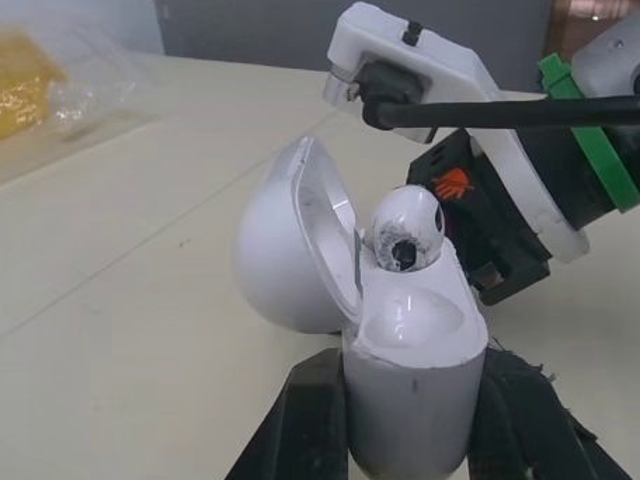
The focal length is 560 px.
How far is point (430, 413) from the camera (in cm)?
7.6
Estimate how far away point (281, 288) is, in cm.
8.4
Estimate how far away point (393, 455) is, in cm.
8.1
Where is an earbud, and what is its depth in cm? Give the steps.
Location: (407, 223)
Edge pixels: (407, 185), (407, 270)
Apparent size = 270 − 185 = 85 px
True size ≈ 1.4 cm
Depth = focal length × true size ÷ apparent size = 560 × 1.4 ÷ 85 = 9.2 cm
